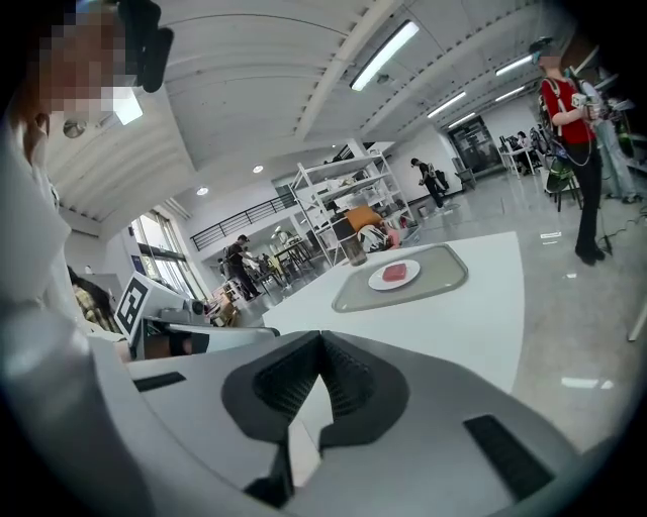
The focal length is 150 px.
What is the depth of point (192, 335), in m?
0.103
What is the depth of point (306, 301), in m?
0.611
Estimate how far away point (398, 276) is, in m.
0.387
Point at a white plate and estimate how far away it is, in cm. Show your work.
Pixel: (376, 283)
Edge pixels: (368, 283), (420, 266)
Size in pixels = sqrt((420 - 368)^2 + (283 - 266)^2) = 55 px
True size ≈ 16.0 cm
Distance = focal length * true size / size in pixels = 150 * 16.0 / 55 = 43.6 cm
